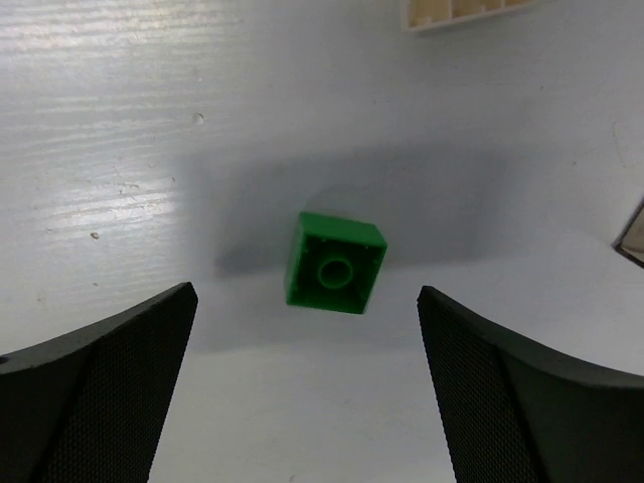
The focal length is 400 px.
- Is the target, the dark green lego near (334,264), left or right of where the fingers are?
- Right, that's it.
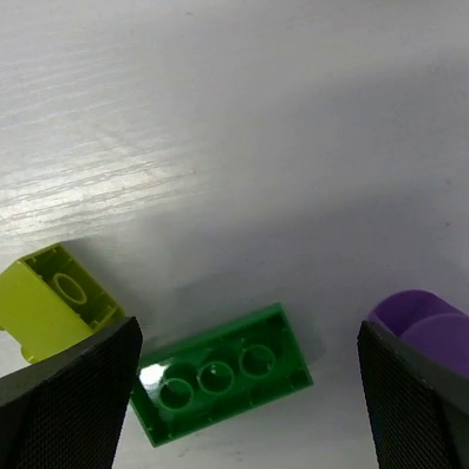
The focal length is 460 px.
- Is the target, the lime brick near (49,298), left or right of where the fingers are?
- Left, that's it.
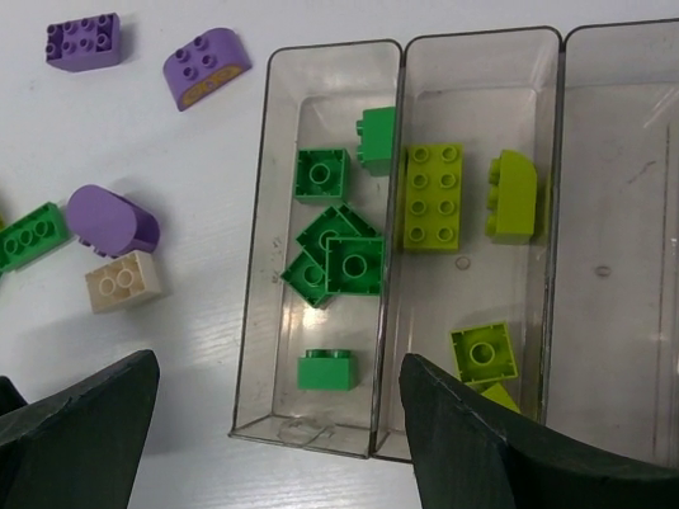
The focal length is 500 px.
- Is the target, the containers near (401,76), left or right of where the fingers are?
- Right, that's it.
